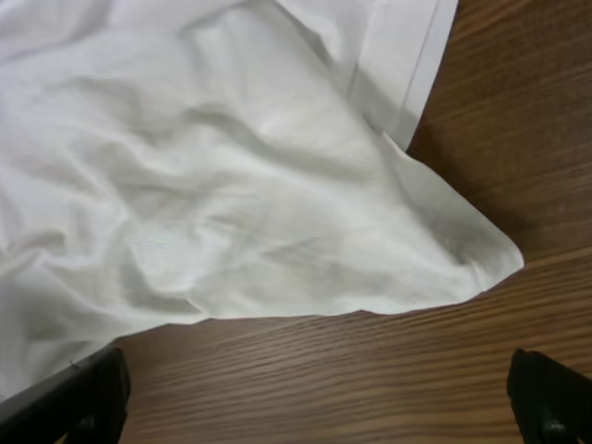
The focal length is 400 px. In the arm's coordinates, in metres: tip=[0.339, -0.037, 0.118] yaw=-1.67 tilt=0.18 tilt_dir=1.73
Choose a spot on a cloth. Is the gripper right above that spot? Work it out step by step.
Cloth: at (178, 189)
Going straight down, the gripper lands at: (371, 179)
Offset right in the picture ≈ -0.113 m
Offset up in the picture ≈ -0.016 m
Picture right, in the arm's axes = (cos(yaw), sin(yaw)) = (cos(-1.67), sin(-1.67)) = (-0.099, -0.995)
Picture up, in the arm's axes = (-sin(yaw), cos(yaw)) = (0.995, -0.099)
Move = offset right · picture right + offset up · picture up = -0.113 · (-0.099, -0.995) + (-0.016) · (0.995, -0.099) = (-0.005, 0.114) m
New position = tip + move = (0.339, -0.037) + (-0.005, 0.114) = (0.334, 0.077) m
Distance to move = √((-0.005)² + 0.114²) = 0.114 m
Lined up (within 0.02 m)? 0.114 ≥ 0.02, so no
